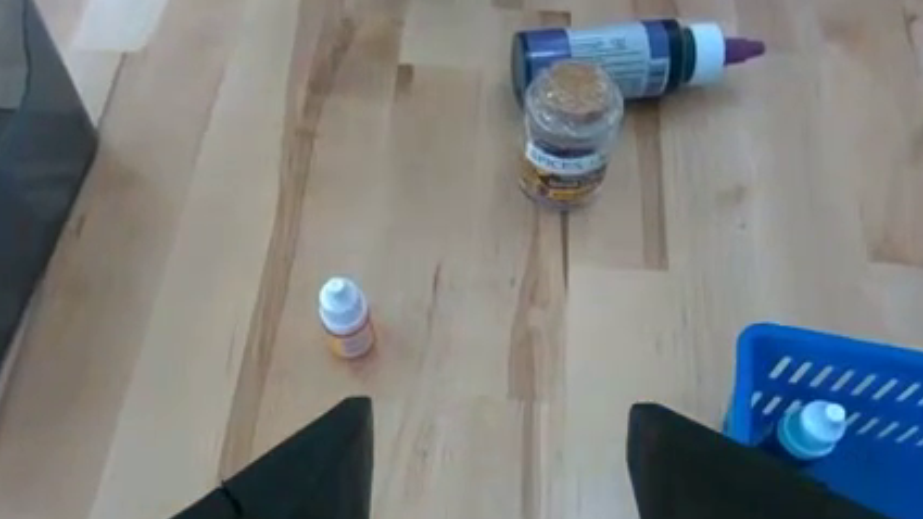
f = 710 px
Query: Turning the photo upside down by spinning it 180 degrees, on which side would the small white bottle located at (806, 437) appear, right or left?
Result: left
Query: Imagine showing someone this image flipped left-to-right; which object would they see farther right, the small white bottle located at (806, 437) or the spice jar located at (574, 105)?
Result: the spice jar
